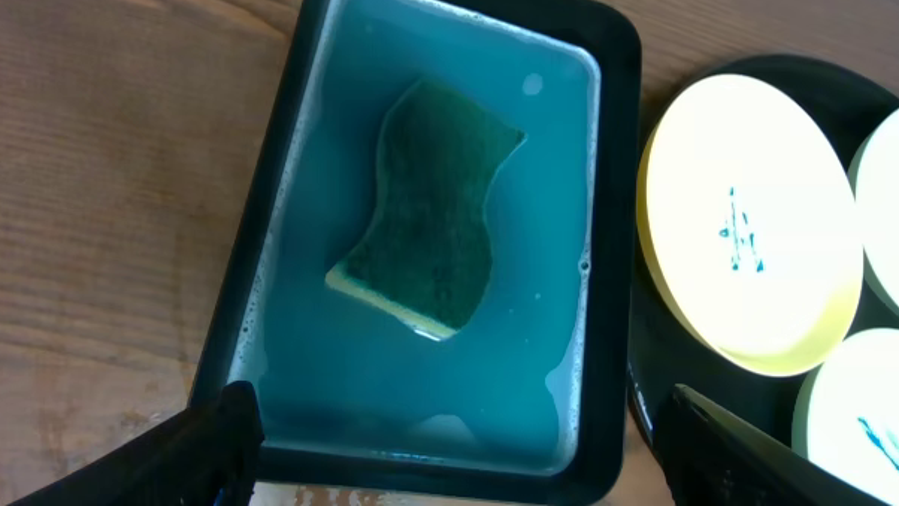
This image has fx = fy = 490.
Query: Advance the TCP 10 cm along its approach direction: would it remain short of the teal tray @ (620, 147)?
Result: yes
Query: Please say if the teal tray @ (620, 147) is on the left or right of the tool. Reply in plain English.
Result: Easy: right.
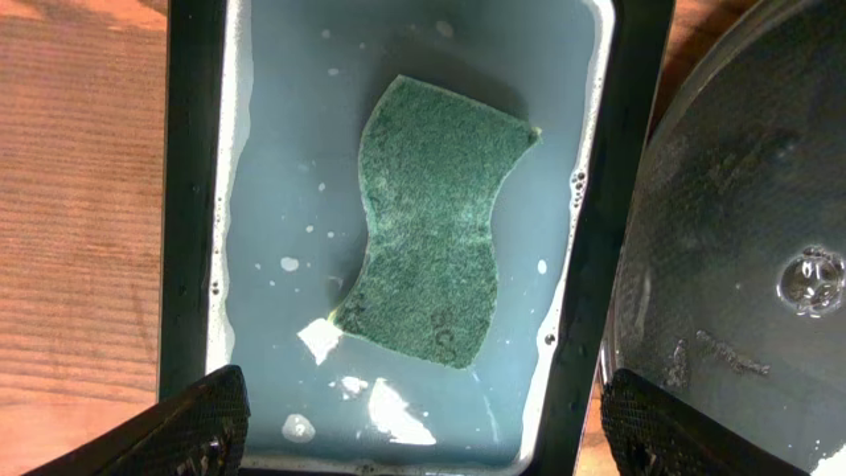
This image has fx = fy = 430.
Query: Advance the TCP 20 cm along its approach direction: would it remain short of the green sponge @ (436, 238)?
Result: no
